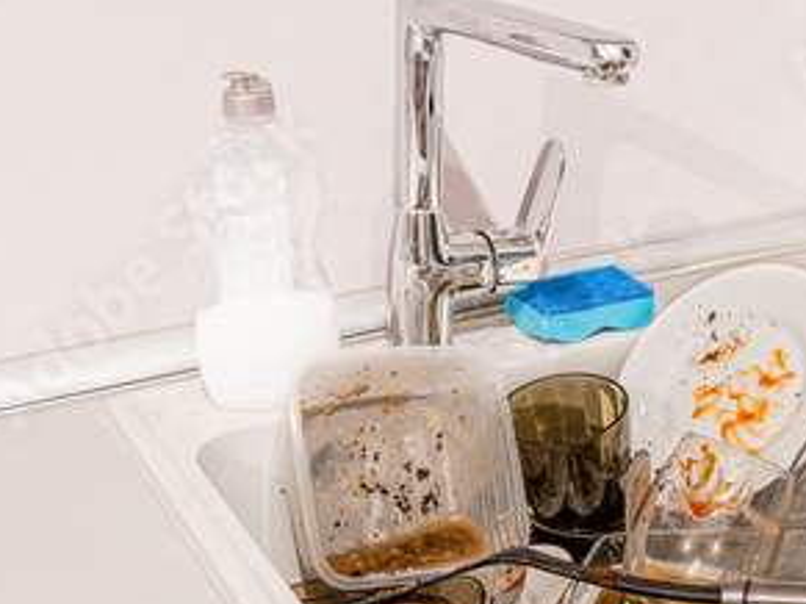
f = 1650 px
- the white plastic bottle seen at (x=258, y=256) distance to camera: 96 cm
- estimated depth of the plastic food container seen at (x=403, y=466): 94 cm
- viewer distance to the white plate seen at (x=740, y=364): 106 cm
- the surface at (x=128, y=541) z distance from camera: 87 cm
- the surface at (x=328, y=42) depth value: 101 cm
